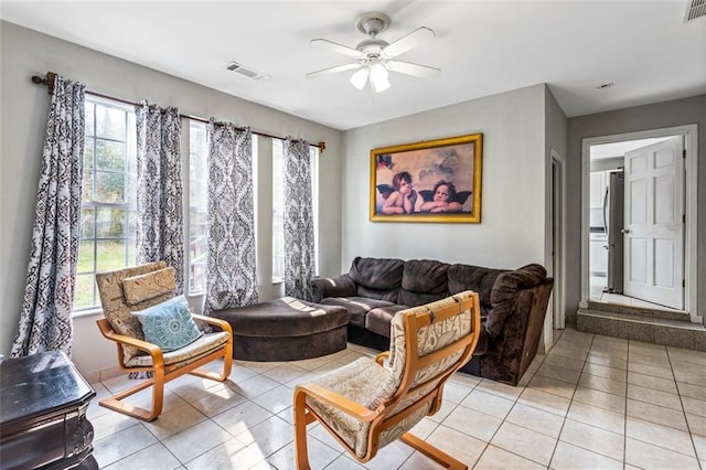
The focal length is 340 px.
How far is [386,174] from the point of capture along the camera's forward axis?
4.62 m

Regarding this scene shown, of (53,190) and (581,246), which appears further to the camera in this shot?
(581,246)

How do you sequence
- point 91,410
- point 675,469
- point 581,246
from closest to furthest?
1. point 675,469
2. point 91,410
3. point 581,246

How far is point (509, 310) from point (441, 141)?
2.18 meters

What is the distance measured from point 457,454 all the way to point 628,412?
142cm

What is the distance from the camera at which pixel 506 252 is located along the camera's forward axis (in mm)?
3633

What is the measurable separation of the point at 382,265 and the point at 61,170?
10.7 ft

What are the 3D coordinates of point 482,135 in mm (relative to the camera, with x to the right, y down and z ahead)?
(1425, -1098, 3764)

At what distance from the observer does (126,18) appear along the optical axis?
236cm

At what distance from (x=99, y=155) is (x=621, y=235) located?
6.63 m

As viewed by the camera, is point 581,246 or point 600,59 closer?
point 600,59

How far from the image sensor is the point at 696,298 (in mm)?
3834

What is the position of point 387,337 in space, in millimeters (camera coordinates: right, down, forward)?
(348, 1020, 3424)

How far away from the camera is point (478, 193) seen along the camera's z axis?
3795 millimetres

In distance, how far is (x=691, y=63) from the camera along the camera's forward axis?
299 centimetres

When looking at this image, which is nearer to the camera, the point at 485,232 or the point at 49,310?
the point at 49,310

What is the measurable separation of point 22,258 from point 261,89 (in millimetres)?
2503

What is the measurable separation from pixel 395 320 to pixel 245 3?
7.15 feet

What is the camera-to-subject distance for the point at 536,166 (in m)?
3.42

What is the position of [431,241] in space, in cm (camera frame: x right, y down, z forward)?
(97, 7, 421)

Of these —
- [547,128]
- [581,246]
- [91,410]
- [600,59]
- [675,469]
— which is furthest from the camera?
[581,246]

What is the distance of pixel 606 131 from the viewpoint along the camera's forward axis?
430cm

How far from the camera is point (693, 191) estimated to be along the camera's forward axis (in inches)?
150
